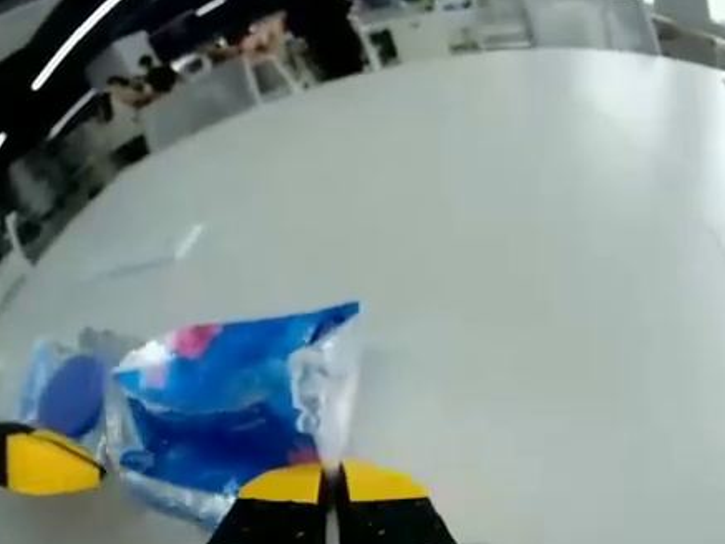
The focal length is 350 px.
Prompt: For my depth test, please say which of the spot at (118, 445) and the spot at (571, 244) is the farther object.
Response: spot at (571, 244)

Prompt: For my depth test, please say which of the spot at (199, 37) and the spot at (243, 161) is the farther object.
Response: spot at (199, 37)

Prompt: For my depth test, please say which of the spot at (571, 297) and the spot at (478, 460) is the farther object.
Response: spot at (571, 297)

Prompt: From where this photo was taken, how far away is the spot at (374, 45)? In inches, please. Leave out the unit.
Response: 93.9

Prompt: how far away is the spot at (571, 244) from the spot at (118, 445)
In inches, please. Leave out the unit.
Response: 11.0

